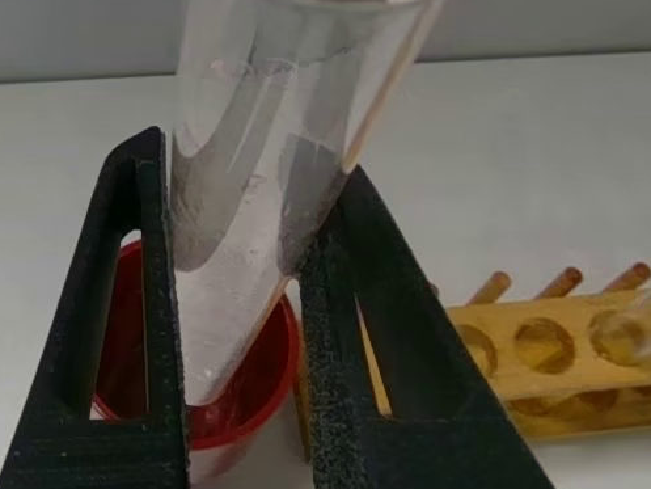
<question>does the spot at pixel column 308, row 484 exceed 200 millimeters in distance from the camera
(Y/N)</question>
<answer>Y.</answer>
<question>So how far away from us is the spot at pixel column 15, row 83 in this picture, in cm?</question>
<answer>44.2 centimeters.</answer>
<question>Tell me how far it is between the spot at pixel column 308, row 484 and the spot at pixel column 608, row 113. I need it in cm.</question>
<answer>27.6 centimeters.</answer>
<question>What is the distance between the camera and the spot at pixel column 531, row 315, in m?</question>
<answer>0.334 meters.</answer>
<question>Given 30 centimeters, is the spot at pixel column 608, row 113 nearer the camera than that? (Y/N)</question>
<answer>N.</answer>
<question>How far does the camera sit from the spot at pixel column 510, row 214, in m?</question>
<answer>0.464 meters.</answer>
